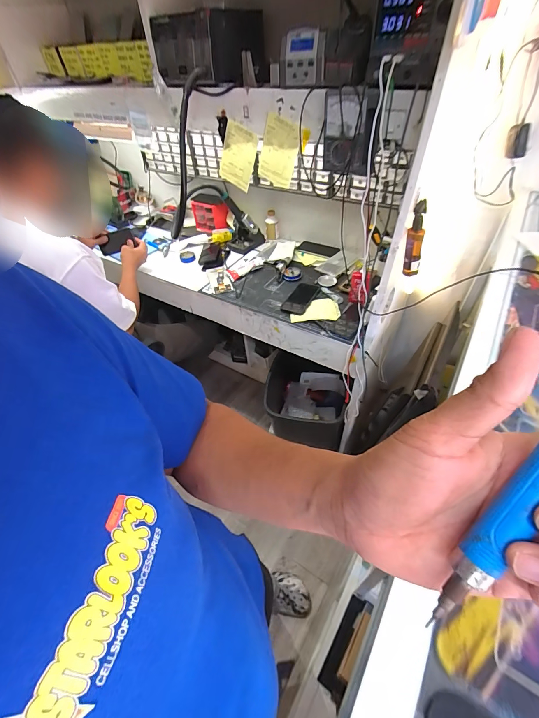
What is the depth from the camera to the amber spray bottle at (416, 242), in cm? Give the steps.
Edge pixels: (420, 200), (409, 276)
Real span across the view ≈ 17.4 cm
Span in pixels = √((420 - 409)² + (276 - 200)²) = 77 px
Focal length ≈ 320 px
Distance from the camera = focal length × real span / span in pixels = 320 × 17.4 / 77 = 72.3 cm
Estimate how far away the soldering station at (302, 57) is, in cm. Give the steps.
Edge pixels: (302, 27), (302, 88)
Real span across the view ≈ 13.0 cm
Span in pixels = 88 - 27 = 61 px
Distance from the camera = focal length × real span / span in pixels = 320 × 13.0 / 61 = 68.2 cm
